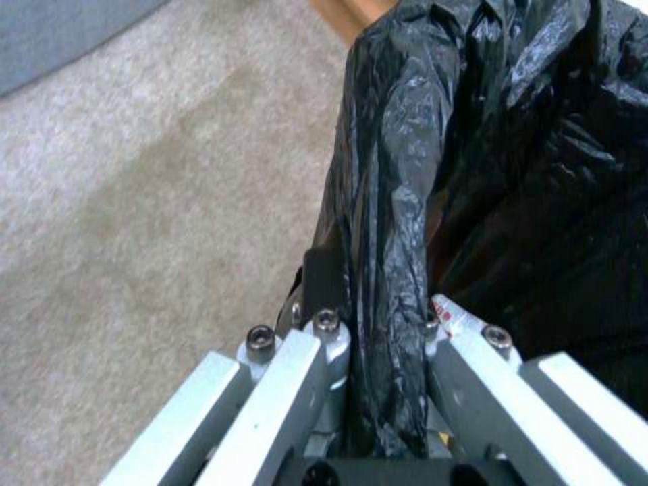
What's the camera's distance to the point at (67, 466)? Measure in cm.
About 28 centimetres
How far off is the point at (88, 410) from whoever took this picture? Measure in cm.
About 30 centimetres
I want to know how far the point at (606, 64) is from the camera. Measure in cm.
About 15 centimetres
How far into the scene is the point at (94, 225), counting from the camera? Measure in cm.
About 35 centimetres
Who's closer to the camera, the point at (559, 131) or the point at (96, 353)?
The point at (559, 131)
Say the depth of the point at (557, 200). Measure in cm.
About 18 centimetres
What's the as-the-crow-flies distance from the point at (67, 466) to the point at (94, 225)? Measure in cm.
About 18 centimetres
